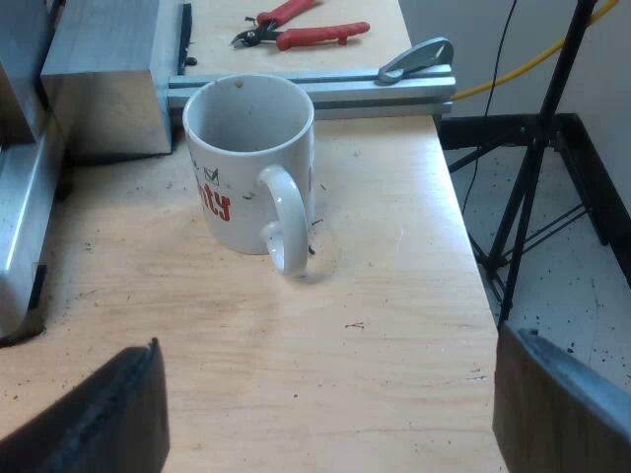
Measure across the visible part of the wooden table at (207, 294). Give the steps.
Physical size ≈ 30.4 cm
Endpoints: (43, 294), (483, 294)
Apparent size = 483 - 43 = 440 px
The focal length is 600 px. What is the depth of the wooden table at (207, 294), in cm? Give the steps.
Depth = focal length × physical size / apparent size = 600 × 30.4 / 440 = 41.5 cm
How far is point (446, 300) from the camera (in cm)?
41.2
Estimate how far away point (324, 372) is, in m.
0.378
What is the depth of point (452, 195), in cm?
47.9
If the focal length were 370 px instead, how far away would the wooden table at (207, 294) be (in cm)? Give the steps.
Depth = focal length × physical size / apparent size = 370 × 30.4 / 440 = 25.6 cm
